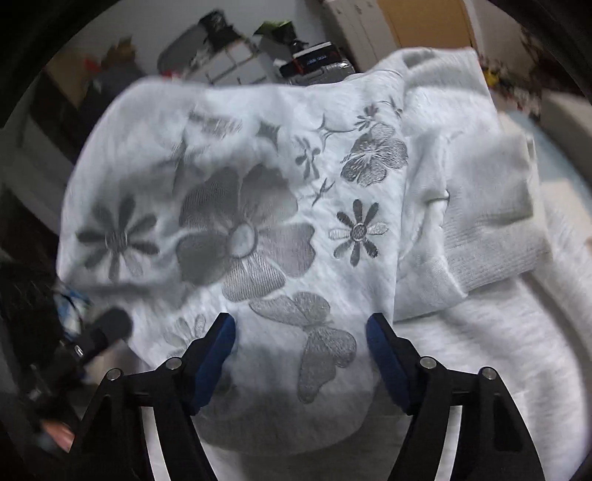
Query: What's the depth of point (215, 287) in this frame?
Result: 136 mm
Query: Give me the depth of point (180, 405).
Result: 55 mm
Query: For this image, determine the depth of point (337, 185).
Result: 145 mm
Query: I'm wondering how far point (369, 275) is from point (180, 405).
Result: 111 mm
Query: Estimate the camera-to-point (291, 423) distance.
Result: 105 mm
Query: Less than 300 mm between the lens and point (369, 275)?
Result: yes
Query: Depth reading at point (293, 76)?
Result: 987 mm
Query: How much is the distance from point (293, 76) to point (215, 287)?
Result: 1339 mm
